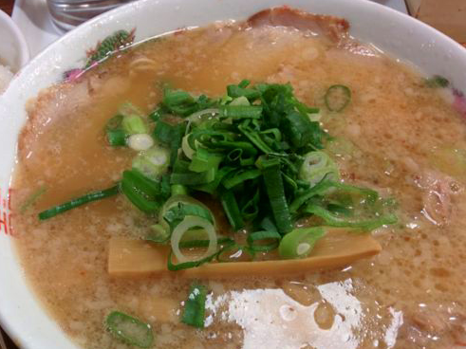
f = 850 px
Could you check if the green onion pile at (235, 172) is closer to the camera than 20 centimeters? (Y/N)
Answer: N
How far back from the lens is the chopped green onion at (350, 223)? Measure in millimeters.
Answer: 296 millimeters
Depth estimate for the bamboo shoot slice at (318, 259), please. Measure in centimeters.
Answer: 28.7 centimeters
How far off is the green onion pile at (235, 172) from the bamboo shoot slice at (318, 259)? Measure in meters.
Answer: 0.042 meters
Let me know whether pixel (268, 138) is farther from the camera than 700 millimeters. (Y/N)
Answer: N
